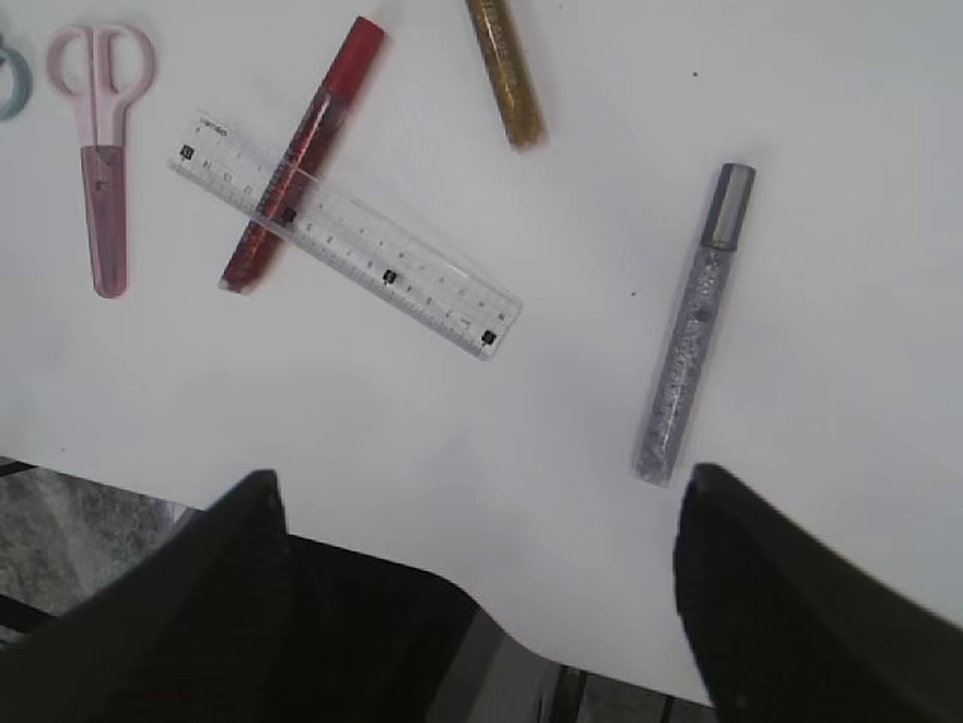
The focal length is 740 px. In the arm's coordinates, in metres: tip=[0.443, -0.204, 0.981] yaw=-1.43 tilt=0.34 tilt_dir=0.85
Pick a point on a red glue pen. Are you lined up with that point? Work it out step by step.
Red glue pen: pixel (298, 151)
Going straight down, the gripper lands at: (571, 314)
Gap right in the image ≈ -0.116 m
Gap up in the image ≈ 0.068 m
Image right, in the arm's axes = (cos(yaw), sin(yaw)) = (cos(-1.43), sin(-1.43)) = (0.140, -0.990)
Image up, in the arm's axes = (-sin(yaw), cos(yaw)) = (0.990, 0.140)
Move = gap right * image right + gap up * image up = -0.116 * (0.140, -0.990) + 0.068 * (0.990, 0.140) = (0.051, 0.124) m
Target = tip + move = (0.443, -0.204) + (0.051, 0.124) = (0.494, -0.080) m
Distance to move = sqrt(0.051^2 + 0.124^2) = 0.134 m
Lined up (within 0.02 m)? 0.134 >= 0.02, so no
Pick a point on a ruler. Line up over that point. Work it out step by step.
Ruler: pixel (343, 234)
Going straight down, the gripper lands at: (571, 314)
Gap right in the image ≈ -0.097 m
Gap up in the image ≈ 0.033 m
Image right, in the arm's axes = (cos(yaw), sin(yaw)) = (cos(-1.43), sin(-1.43)) = (0.140, -0.990)
Image up, in the arm's axes = (-sin(yaw), cos(yaw)) = (0.990, 0.140)
Move = gap right * image right + gap up * image up = -0.097 * (0.140, -0.990) + 0.033 * (0.990, 0.140) = (0.019, 0.101) m
Target = tip + move = (0.443, -0.204) + (0.019, 0.101) = (0.462, -0.103) m
Distance to move = sqrt(0.019^2 + 0.101^2) = 0.103 m
Lined up before moving (within 0.02 m)? 0.103 >= 0.02, so no
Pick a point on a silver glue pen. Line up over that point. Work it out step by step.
Silver glue pen: pixel (692, 326)
Going straight down, the gripper lands at: (571, 314)
Gap right in the image ≈ 0.048 m
Gap up in the image ≈ -0.002 m
Image right, in the arm's axes = (cos(yaw), sin(yaw)) = (cos(-1.43), sin(-1.43)) = (0.140, -0.990)
Image up, in the arm's axes = (-sin(yaw), cos(yaw)) = (0.990, 0.140)
Move = gap right * image right + gap up * image up = 0.048 * (0.140, -0.990) + (-0.002) * (0.990, 0.140) = (0.005, -0.048) m
Target = tip + move = (0.443, -0.204) + (0.005, -0.048) = (0.448, -0.252) m
Distance to move = sqrt(0.005^2 + (-0.048)^2) = 0.048 m
Lined up before moving (within 0.02 m)? 0.048 >= 0.02, so no
